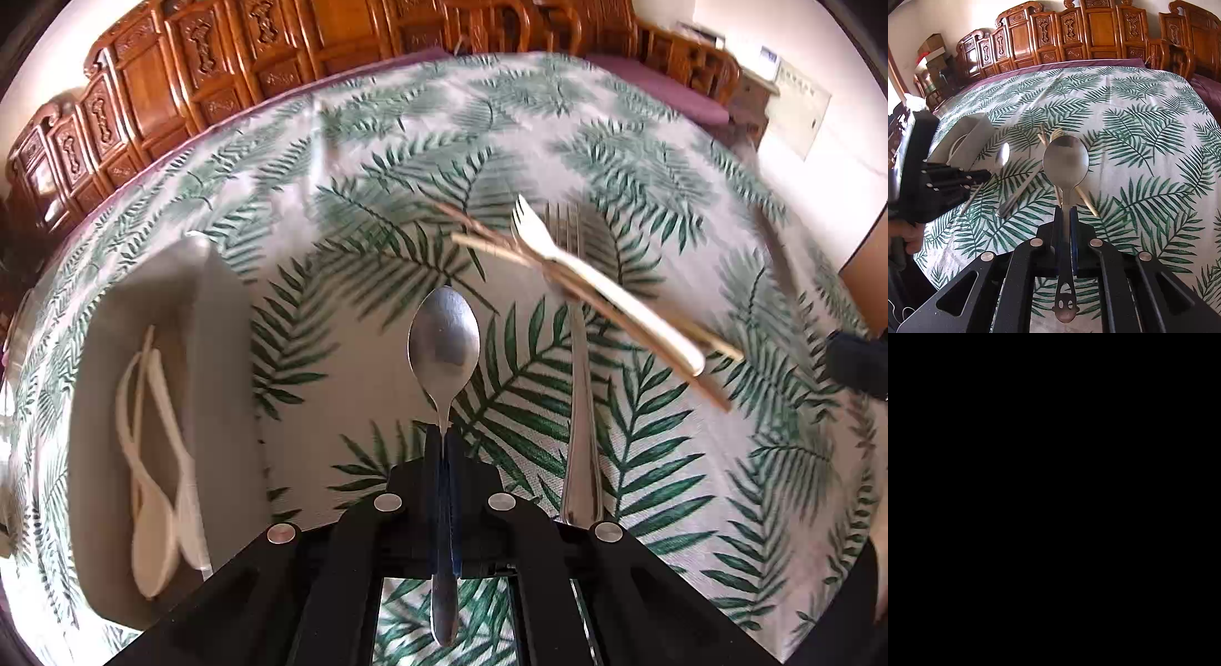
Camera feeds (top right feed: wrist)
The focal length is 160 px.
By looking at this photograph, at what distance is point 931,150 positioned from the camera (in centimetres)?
44.4

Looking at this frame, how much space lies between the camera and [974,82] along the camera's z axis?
4.866ft

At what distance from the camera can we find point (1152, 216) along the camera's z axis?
0.163m

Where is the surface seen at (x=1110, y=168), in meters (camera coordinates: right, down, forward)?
(0.082, 0.002, 0.224)

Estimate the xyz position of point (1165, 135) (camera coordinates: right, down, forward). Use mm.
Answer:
(204, -61, 236)

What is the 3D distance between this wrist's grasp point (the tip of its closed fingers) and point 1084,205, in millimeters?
77

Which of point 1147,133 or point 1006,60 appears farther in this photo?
point 1006,60

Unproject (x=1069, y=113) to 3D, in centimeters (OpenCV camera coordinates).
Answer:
(3.2, -11.9, 33.7)

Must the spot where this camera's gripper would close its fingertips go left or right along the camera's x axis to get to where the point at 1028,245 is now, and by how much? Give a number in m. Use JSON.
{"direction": "left", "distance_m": 0.025}

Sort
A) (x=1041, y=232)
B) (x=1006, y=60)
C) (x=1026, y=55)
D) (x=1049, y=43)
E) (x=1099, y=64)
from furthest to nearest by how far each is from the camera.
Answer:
(x=1006, y=60) → (x=1026, y=55) → (x=1049, y=43) → (x=1099, y=64) → (x=1041, y=232)

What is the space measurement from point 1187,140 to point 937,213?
1.296 ft

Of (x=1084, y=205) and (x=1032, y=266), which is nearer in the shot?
(x=1032, y=266)

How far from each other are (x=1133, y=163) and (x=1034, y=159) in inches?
6.42

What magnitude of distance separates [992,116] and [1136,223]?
0.444 meters

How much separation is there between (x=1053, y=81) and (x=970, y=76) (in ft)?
5.382

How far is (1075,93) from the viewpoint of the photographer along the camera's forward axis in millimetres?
398

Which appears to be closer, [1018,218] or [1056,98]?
[1018,218]

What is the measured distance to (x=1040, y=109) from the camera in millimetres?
380

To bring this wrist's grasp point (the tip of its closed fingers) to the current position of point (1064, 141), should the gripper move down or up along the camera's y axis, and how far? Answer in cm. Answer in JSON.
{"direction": "up", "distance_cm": 6.6}

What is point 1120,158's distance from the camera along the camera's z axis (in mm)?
230

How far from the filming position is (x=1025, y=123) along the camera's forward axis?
0.356 m

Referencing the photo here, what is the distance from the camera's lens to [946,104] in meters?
0.840

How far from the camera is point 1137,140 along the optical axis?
0.245m

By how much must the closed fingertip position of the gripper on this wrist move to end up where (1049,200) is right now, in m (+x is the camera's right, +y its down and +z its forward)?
(-0.017, 0.005, 0.089)

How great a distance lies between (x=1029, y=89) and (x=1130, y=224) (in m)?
0.502

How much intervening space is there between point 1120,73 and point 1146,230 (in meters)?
0.510

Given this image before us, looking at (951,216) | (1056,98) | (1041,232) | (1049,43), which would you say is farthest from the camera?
(1049,43)
